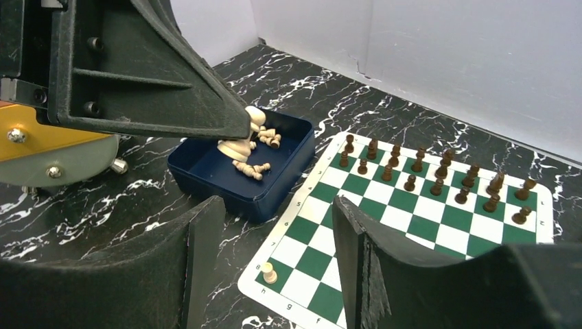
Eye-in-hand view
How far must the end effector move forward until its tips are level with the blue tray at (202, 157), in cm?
28.0 cm.

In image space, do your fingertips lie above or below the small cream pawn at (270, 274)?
Above.

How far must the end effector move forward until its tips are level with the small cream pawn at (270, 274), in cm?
4.9 cm.

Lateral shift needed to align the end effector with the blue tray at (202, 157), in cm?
15.0 cm to the left.

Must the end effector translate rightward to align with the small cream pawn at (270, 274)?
No.

